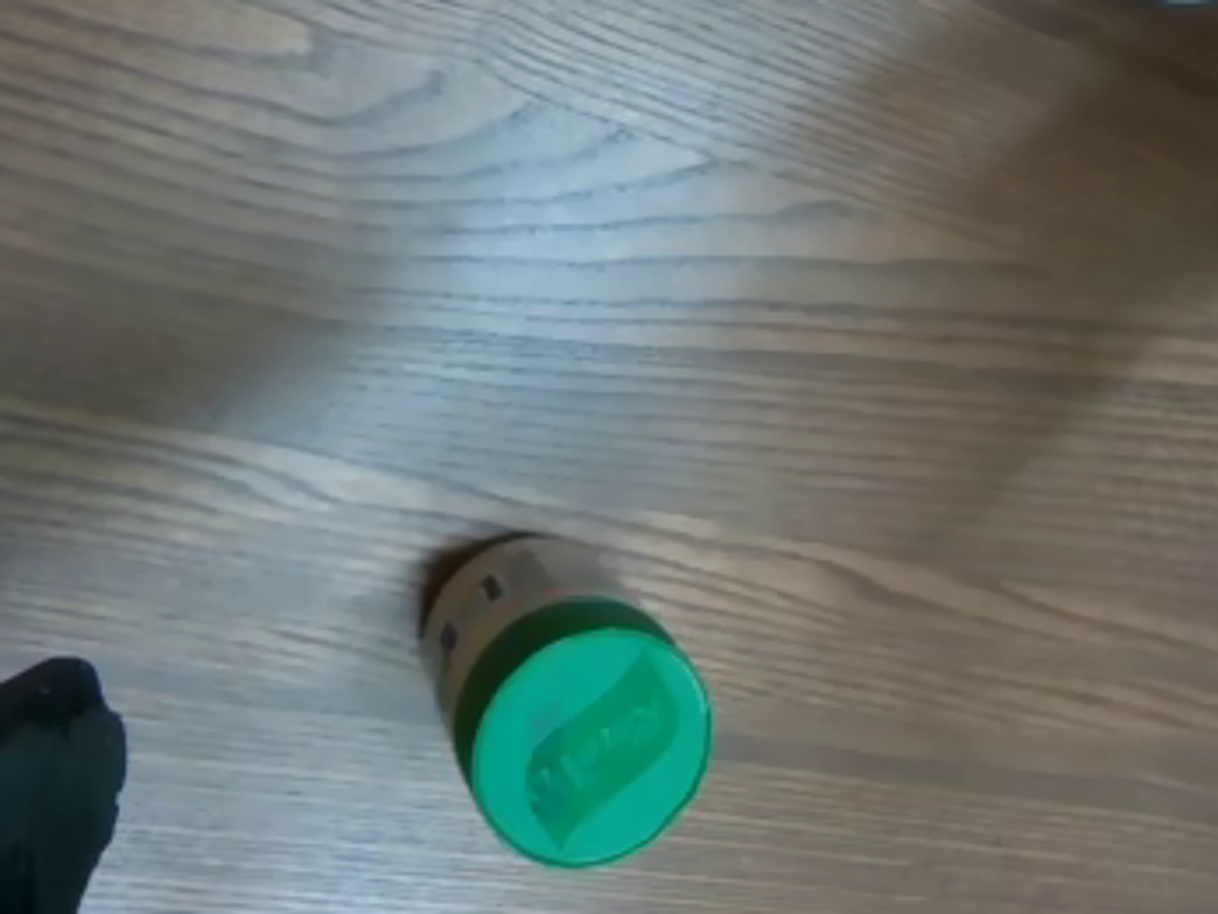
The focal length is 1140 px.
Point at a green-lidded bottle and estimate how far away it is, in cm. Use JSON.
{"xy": [568, 684], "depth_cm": 28.7}
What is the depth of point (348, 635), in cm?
35.3
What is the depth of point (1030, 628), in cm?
44.5
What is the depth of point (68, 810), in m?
0.084
